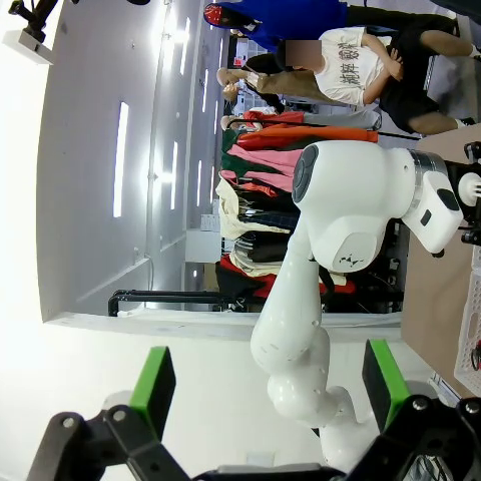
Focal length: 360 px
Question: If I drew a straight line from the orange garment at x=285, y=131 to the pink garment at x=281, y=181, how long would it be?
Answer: 10.4 inches

